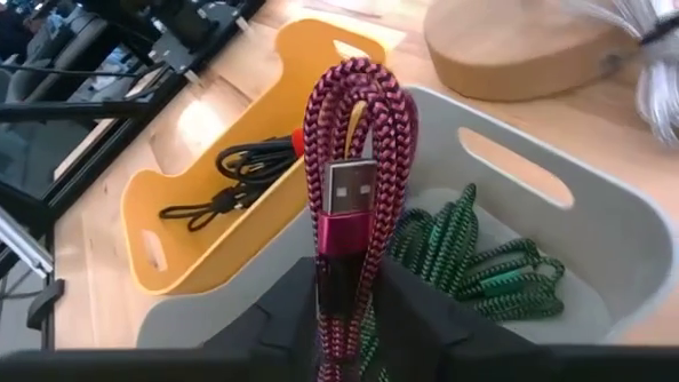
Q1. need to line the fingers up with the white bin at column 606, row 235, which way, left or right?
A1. Right

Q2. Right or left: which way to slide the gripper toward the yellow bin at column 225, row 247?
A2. Left

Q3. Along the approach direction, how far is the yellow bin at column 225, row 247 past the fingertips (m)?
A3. 0.082 meters

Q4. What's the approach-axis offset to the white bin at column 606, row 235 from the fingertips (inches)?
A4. 0.6 inches

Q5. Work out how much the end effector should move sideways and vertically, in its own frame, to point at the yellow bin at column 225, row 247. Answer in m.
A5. Left 0.056 meters, down 0.034 meters

